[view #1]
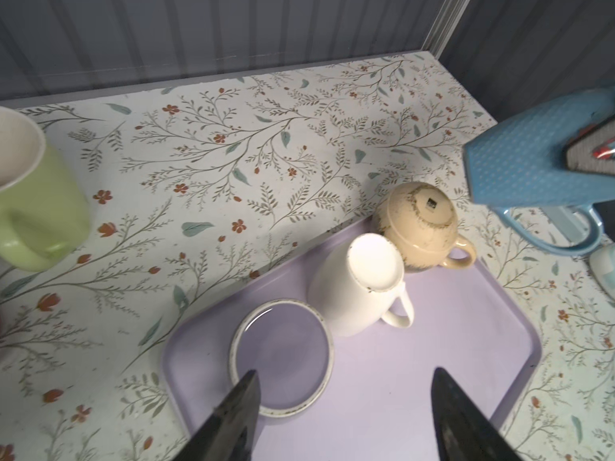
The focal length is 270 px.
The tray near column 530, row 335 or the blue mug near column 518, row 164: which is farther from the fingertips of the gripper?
the tray
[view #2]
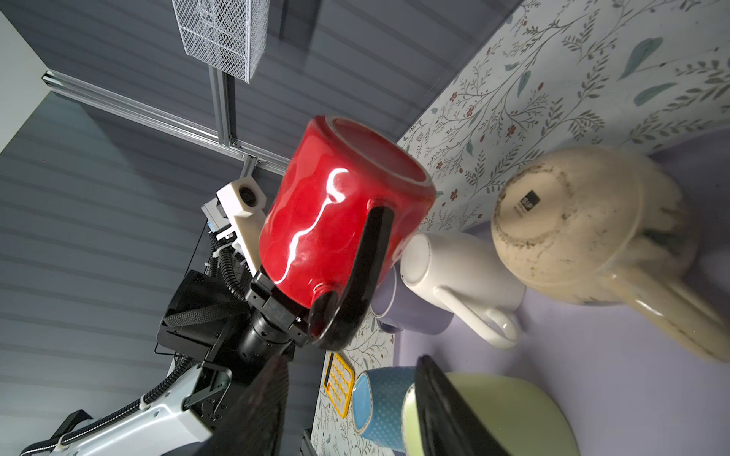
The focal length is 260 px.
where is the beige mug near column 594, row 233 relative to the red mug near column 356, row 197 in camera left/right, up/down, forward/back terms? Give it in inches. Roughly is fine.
right: 5 inches, down: 1 inch and forward: 1 inch
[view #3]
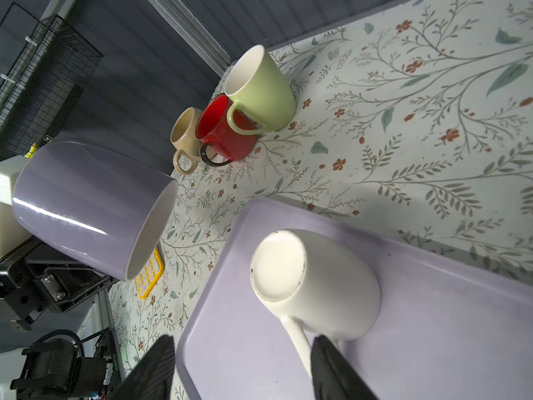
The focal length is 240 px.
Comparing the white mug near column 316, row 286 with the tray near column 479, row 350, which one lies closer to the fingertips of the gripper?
the white mug
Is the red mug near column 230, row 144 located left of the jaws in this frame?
yes
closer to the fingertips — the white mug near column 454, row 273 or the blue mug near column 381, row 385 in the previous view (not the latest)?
the white mug
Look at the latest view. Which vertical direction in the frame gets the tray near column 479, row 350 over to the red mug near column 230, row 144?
up
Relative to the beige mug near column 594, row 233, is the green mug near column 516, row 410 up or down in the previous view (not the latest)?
down
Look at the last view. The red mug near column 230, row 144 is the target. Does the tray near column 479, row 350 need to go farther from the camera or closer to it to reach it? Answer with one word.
farther
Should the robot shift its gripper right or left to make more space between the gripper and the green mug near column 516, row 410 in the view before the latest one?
left
